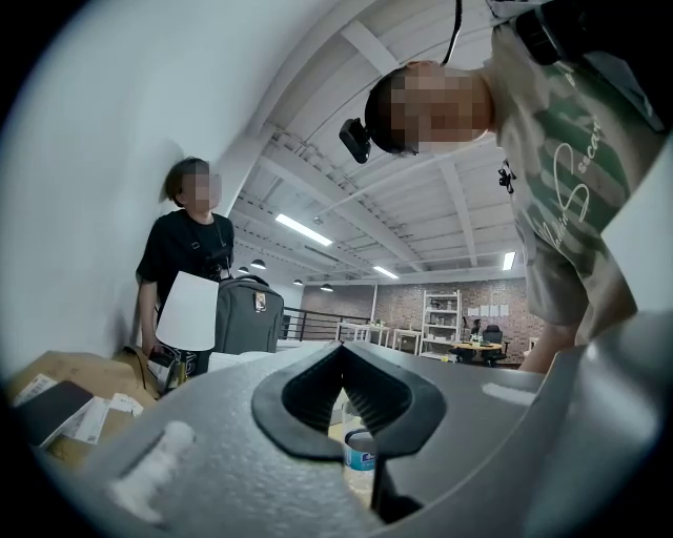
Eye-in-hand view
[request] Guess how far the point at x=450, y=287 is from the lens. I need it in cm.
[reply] 438.1
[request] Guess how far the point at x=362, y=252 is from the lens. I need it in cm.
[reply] 502.8
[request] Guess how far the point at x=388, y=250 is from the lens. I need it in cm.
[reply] 452.6
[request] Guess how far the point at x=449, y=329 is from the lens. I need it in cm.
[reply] 390.9
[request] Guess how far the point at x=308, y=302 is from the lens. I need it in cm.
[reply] 623.8
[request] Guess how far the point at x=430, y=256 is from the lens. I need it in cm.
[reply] 446.5
